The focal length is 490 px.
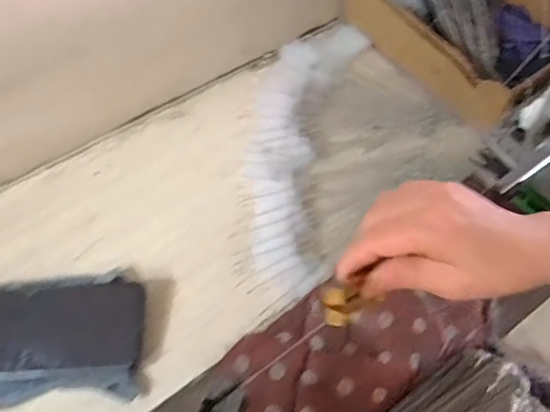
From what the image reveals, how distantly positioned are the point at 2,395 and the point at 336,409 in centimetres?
28.9

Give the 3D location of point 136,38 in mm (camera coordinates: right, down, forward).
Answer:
(-147, -186, 561)

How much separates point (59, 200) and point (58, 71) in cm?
14.4

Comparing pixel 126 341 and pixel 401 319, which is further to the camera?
pixel 126 341

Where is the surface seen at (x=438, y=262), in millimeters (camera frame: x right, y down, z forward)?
(98, 34, 285)

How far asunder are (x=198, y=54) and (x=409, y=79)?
0.869 ft

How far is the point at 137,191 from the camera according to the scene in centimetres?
57.3

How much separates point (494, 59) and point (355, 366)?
1.335 ft

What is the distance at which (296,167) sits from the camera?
546 mm

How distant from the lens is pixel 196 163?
1.825 ft

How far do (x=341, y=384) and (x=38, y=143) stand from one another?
419 mm

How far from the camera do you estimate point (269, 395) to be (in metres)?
0.403

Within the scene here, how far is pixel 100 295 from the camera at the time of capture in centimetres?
49.9

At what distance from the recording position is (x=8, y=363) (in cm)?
48.9

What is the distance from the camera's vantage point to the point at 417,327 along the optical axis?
40.9 centimetres

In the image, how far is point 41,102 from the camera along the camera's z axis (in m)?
0.550

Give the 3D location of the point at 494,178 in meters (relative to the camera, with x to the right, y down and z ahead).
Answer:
(0.232, -0.029, 0.487)

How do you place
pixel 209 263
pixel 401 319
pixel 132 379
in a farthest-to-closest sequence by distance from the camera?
pixel 209 263, pixel 132 379, pixel 401 319

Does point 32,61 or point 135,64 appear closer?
point 32,61

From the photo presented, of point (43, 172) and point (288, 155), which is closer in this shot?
point (288, 155)

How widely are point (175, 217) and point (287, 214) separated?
0.118 m

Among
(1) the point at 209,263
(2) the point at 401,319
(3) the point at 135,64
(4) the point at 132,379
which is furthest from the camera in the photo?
(3) the point at 135,64

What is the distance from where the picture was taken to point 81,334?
488 mm
